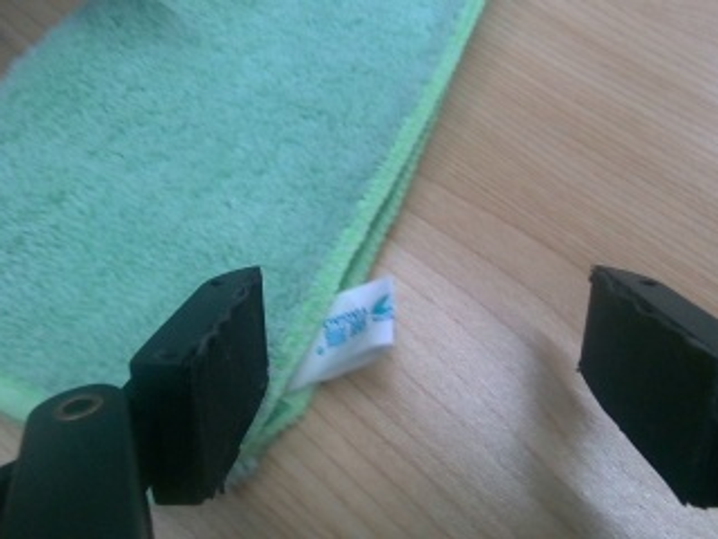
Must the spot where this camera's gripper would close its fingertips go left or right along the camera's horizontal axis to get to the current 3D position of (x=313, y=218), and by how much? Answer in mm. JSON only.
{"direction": "left", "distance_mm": 27}

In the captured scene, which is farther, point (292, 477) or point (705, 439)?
point (292, 477)

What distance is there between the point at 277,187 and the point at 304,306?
0.039 m

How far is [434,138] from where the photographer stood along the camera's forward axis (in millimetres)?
147

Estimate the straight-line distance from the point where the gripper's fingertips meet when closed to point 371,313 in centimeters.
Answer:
1.4

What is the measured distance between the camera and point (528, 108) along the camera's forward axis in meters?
0.149

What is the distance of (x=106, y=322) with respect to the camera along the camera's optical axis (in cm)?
12.6

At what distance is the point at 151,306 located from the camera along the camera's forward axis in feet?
0.407

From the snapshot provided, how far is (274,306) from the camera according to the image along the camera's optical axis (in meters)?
0.117

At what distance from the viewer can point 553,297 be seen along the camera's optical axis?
123mm

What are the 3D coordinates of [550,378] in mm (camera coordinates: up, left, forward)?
(-26, -46, 114)

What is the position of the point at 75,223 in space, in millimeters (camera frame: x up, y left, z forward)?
(13, 79, 139)

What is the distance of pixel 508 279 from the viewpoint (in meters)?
0.126

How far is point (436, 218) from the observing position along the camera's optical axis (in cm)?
13.5

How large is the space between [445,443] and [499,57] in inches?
4.89

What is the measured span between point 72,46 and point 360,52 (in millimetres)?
98

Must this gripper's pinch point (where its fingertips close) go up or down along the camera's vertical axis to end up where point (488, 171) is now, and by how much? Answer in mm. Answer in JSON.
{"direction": "up", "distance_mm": 35}

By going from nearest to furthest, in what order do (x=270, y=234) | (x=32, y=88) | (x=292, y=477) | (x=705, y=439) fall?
(x=705, y=439) → (x=292, y=477) → (x=270, y=234) → (x=32, y=88)

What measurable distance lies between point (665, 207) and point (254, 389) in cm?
11.9

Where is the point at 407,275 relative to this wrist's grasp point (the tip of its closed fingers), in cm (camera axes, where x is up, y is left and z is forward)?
(0.5, 0.2, 1.7)

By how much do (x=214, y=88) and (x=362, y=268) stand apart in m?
0.078

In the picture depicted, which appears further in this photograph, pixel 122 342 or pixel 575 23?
pixel 575 23

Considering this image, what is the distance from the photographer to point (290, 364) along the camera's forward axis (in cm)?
11.6

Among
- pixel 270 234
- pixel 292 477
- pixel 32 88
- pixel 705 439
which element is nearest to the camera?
pixel 705 439

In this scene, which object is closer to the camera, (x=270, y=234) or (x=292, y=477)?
(x=292, y=477)

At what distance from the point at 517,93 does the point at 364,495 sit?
0.411ft

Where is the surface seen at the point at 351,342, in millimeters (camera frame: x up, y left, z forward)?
(-17, 2, 117)
